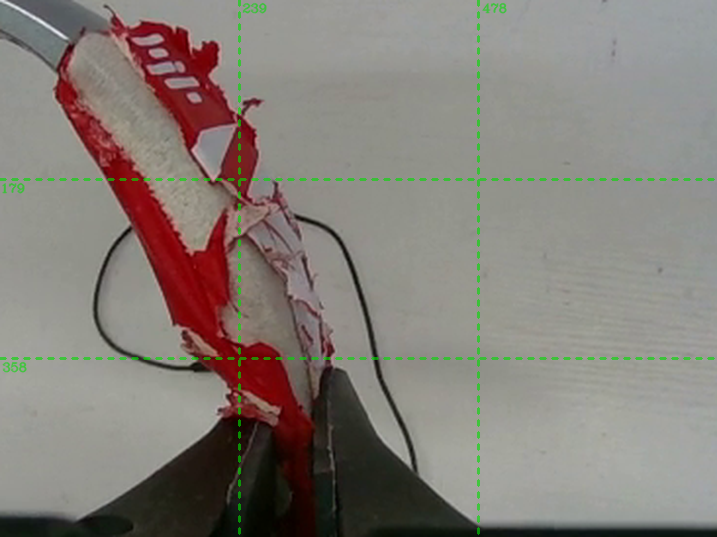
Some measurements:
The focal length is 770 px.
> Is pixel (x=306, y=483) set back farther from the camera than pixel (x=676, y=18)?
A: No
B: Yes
A
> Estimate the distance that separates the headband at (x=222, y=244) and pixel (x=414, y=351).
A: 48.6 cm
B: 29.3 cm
B
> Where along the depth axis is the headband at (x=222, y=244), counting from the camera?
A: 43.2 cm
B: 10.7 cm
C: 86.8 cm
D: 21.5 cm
B
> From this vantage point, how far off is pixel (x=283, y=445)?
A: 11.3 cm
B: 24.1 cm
A
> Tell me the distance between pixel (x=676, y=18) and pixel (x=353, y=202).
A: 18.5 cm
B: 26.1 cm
A
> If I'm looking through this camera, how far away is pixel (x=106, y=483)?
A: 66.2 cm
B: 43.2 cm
B
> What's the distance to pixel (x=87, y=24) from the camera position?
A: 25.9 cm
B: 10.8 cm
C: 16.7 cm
B
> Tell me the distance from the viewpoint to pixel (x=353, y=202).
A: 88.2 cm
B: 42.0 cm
B
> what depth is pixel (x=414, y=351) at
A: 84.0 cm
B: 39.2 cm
B
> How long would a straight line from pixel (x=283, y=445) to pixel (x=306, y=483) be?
0.6 cm
